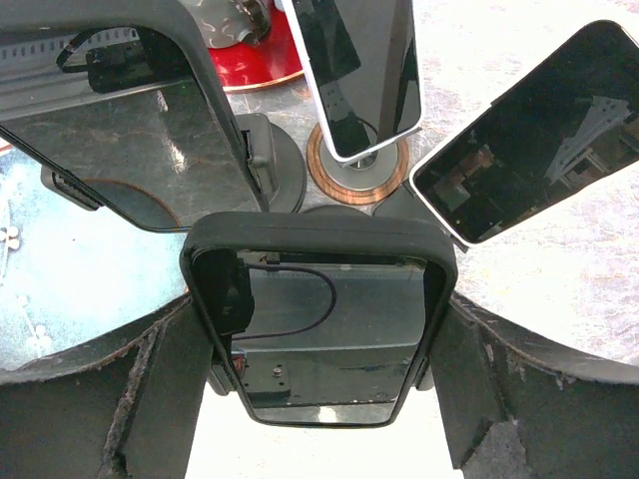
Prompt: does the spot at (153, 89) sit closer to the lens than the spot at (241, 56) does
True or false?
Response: True

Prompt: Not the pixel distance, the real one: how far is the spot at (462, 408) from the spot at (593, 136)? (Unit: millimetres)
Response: ~169 millimeters

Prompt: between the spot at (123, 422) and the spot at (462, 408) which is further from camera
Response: The spot at (462, 408)

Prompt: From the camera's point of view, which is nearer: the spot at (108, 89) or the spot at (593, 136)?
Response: The spot at (108, 89)

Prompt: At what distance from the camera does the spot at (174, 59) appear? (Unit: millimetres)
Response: ~102 millimeters

